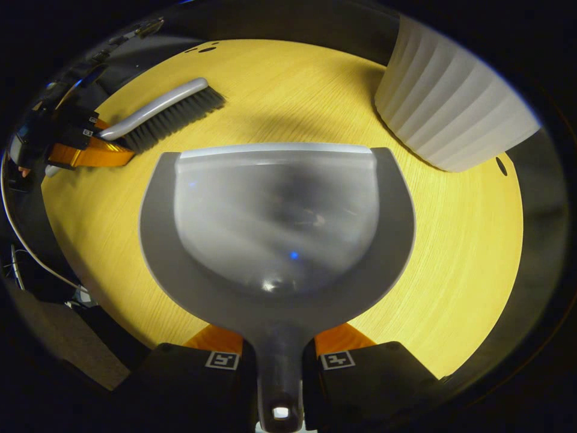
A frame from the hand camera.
Measured from the camera, the farther of the point at 328,346 and the point at 299,239 is the point at 299,239.
Measured from the camera, the grey dustpan at 274,222 is 157 mm away.
From the lens, the broom at 160,114 is about 164 mm away.
The distance separating the grey dustpan at 274,222 and the broom at 160,114 is roughly 205 mm.
The distance separating the point at 177,243 and the point at 215,156 is roughly 93 mm.
Relative to the camera, the point at 218,264 sits at a depth of 145 mm.
Measured from the camera, the point at 215,156 is 155 mm away.
In this image, the depth of the point at 177,243 is roughly 138 mm.
